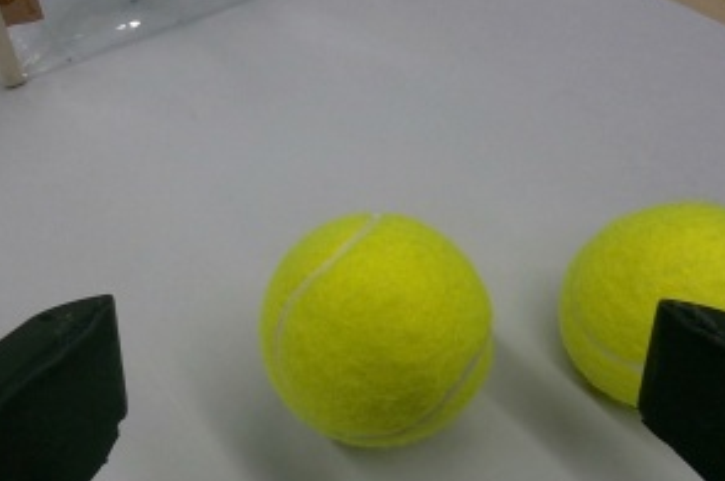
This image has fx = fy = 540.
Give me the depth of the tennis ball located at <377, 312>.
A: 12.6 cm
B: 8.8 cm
A

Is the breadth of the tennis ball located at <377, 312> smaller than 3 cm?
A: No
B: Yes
A

